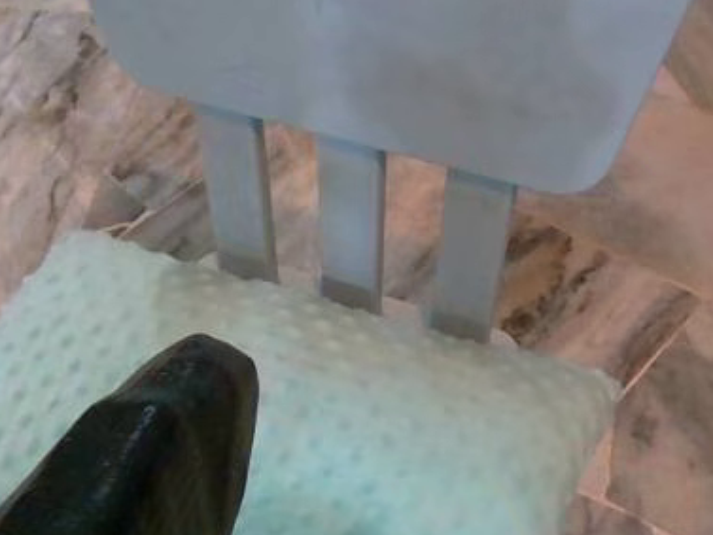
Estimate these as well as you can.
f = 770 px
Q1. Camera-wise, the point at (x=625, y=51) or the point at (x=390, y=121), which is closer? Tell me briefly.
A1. Pretty sure it's the point at (x=625, y=51).

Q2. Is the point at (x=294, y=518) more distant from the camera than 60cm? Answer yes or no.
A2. no

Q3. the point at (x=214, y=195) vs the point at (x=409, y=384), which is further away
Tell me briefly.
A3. The point at (x=214, y=195) is further.

